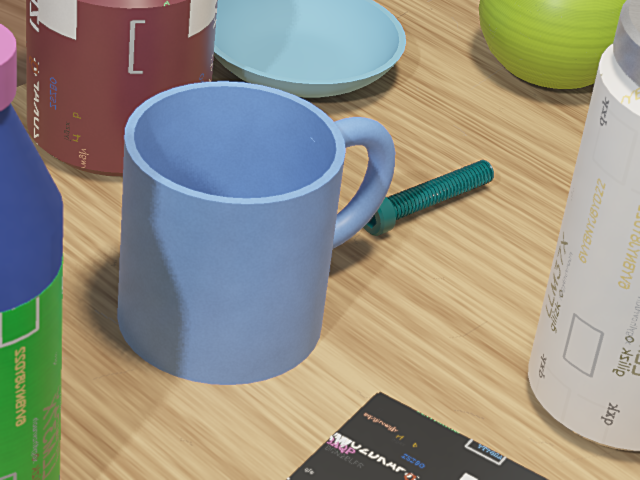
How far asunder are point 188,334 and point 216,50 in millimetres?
186

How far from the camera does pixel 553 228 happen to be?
64.9 centimetres

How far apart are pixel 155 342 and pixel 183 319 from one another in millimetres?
18

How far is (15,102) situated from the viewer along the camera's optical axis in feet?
2.24

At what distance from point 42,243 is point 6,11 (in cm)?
34.2

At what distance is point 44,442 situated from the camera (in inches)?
18.38

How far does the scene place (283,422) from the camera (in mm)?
544

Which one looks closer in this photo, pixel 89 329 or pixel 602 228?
pixel 602 228

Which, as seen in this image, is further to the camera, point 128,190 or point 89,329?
point 89,329

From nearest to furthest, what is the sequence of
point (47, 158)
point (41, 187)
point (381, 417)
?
point (41, 187) < point (381, 417) < point (47, 158)

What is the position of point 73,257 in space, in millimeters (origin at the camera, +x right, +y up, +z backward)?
(-90, -6, -603)

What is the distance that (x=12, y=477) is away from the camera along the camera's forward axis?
1.516 ft

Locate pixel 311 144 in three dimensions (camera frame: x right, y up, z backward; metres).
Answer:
(-0.003, 0.033, -0.565)

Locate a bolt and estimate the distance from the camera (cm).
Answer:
(428,195), 64.0 cm

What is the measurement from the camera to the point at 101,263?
60.2cm

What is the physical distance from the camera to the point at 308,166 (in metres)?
0.57

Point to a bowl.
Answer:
(307, 43)

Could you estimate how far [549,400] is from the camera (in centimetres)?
55.0

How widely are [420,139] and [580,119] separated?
7.7 cm
